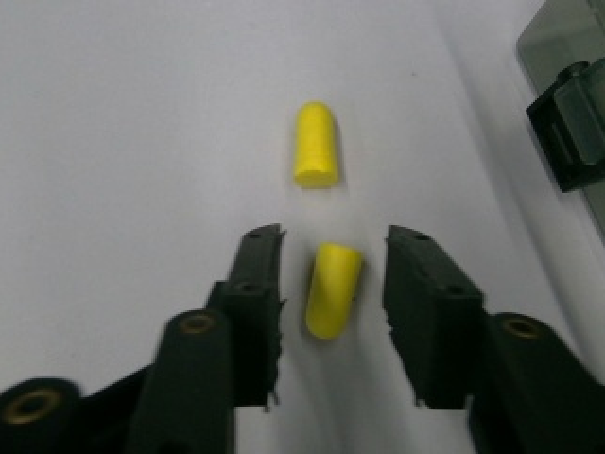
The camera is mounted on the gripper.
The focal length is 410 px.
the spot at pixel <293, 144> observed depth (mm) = 127
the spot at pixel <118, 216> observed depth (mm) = 122
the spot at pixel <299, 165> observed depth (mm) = 114
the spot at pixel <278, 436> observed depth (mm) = 110
